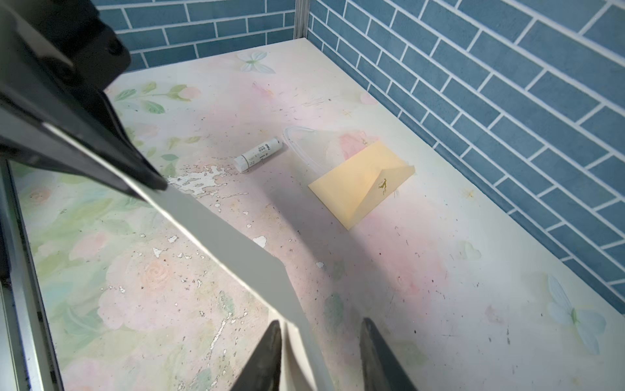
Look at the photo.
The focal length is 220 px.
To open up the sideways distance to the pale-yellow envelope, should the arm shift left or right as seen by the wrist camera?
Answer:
left
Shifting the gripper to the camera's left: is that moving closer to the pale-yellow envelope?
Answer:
no
